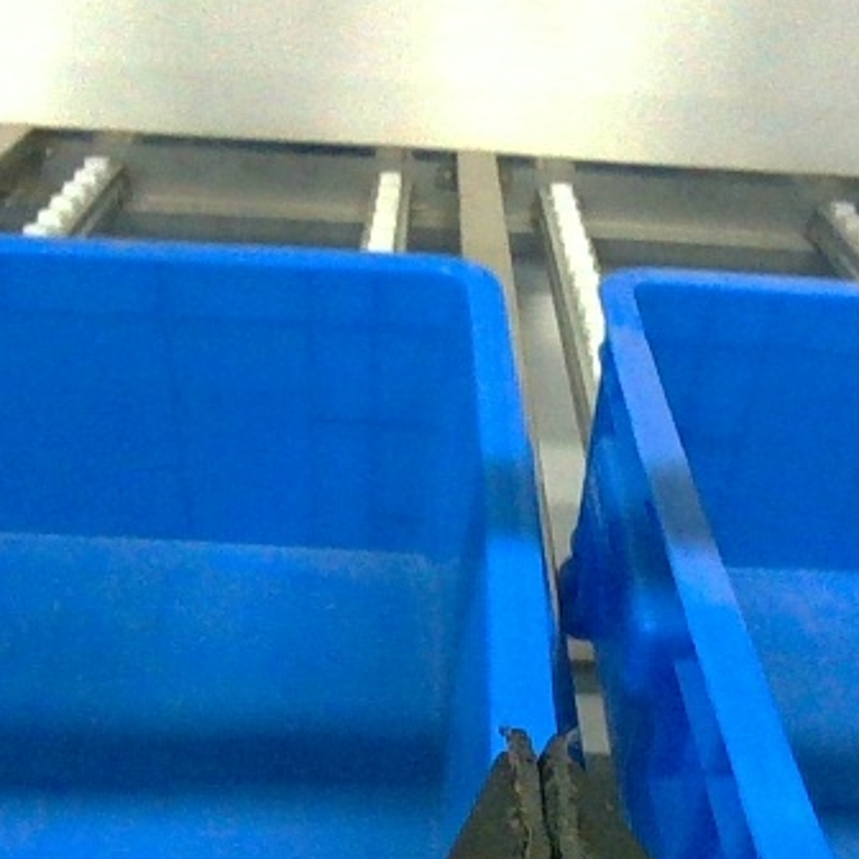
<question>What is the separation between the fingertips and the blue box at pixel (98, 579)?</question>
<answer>approximately 436 millimeters</answer>
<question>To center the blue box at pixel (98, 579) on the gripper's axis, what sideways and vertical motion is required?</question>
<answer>180 millimeters to the left and 190 millimeters down</answer>
